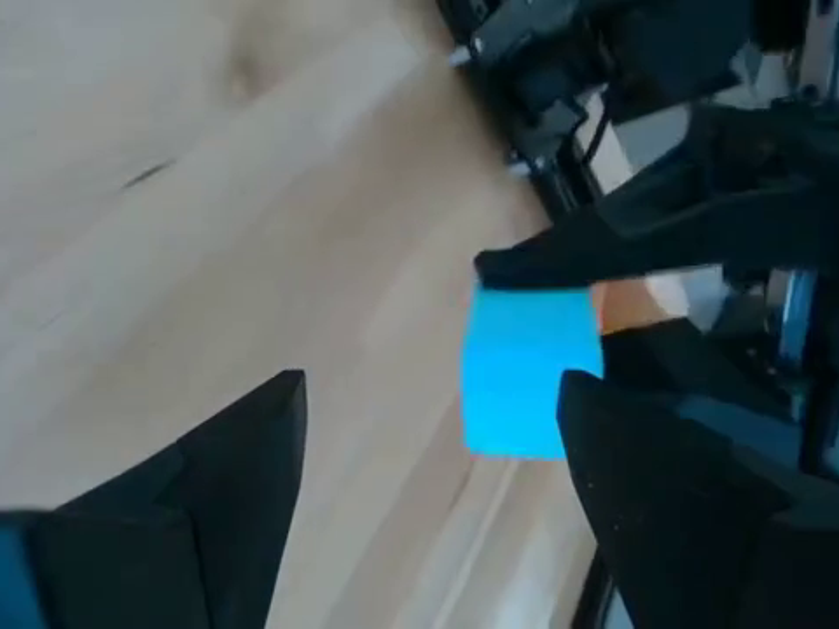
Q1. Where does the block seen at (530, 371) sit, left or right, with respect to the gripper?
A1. right

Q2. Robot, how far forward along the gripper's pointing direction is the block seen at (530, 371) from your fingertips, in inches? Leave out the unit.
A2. 0.8

